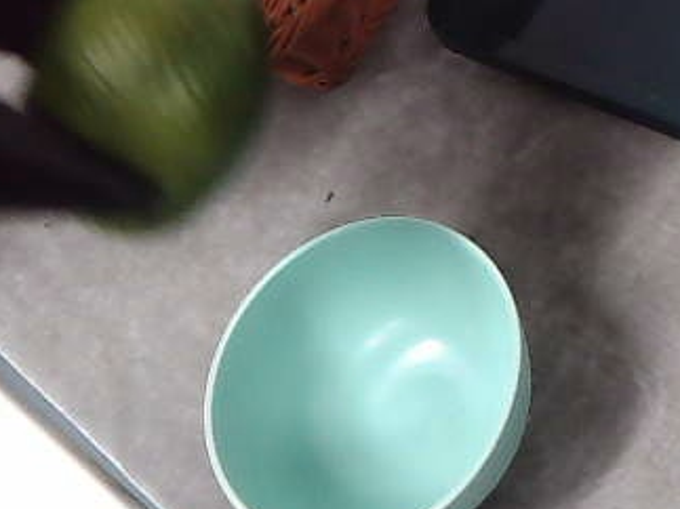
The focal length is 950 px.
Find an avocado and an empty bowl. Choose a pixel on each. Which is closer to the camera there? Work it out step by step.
Avocado: at (154, 70), depth ≈ 19.2 cm
Empty bowl: at (371, 381), depth ≈ 37.7 cm
Depths: 19.2 < 37.7
Closer to the camera: avocado
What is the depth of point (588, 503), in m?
0.331
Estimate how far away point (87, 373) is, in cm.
45.3
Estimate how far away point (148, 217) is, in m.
0.211
